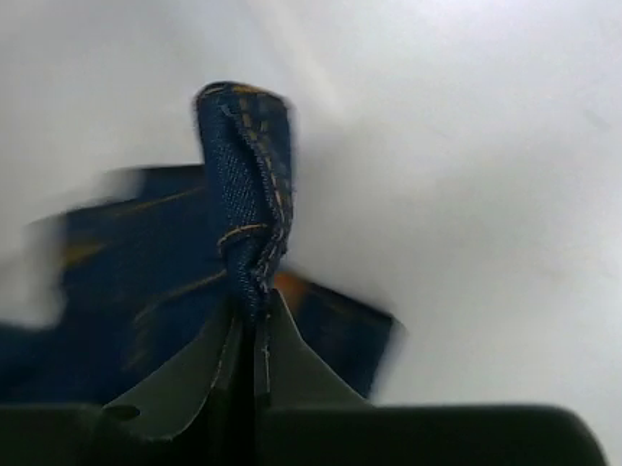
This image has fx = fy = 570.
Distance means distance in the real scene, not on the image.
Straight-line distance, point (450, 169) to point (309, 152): 6.0 centimeters.
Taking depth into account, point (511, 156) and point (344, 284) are 8.9 centimeters apart.
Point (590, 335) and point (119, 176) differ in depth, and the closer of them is point (590, 335).
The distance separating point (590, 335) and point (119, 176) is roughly 22.3 centimeters.
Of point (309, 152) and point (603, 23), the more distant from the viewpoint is point (309, 152).
